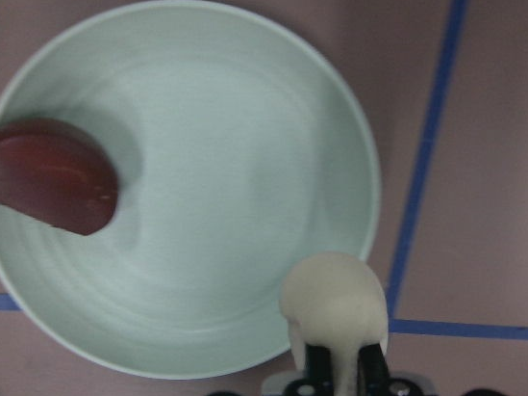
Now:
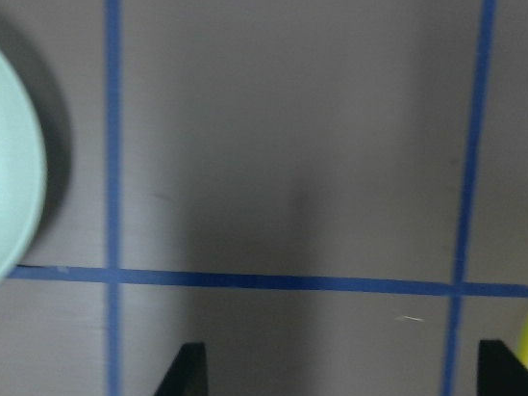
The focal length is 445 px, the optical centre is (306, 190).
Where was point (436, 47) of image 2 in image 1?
out of view
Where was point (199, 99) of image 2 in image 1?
[509, 154]
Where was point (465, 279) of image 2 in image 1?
out of view
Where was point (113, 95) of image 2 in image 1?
[427, 146]
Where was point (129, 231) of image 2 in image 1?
[416, 285]
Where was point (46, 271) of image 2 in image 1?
hidden
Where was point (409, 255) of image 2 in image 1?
out of view
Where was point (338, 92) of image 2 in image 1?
out of view
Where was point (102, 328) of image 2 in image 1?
hidden
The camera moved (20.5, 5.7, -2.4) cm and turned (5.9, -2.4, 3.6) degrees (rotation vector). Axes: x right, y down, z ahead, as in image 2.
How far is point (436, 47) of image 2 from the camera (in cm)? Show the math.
Match in image 1: out of view, so can't triangulate
Depth by eye ≈ 30.3 cm
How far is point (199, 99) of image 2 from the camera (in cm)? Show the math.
Match in image 1: (509, 154)
Lens distortion: small
Corrected for the turn = (509, 154) rotated by (-5.9, 2.4, -3.6) degrees = (530, 186)
Disparity in x = 530 - 199 = 331 px
Pixels from centre = 530 - 306 = 224 px
Depth = (focal length · move right - pixels from centre · move ahead) / disparity = (445 · 20.5 - 224 · (-2.4)) / 331 = (9122.5 - (-537.6)) / 331 = 9660.1 / 331 = 29.2 cm
